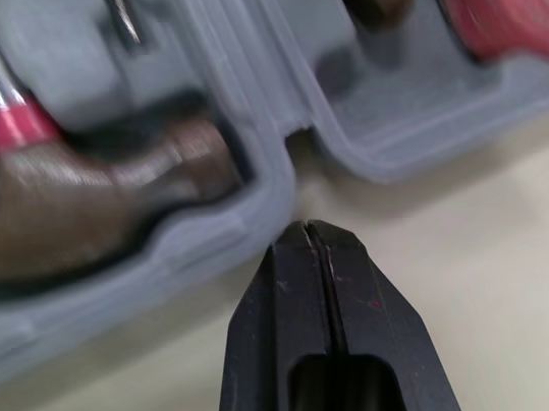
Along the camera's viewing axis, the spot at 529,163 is 0.11 m out.
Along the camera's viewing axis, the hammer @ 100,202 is 0.08 m out.
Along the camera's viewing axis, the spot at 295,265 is 0.08 m out.
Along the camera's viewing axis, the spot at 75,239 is 0.08 m out.
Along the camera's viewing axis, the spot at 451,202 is 0.10 m out.
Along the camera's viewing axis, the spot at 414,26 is 0.10 m out.
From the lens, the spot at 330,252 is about 0.08 m away.
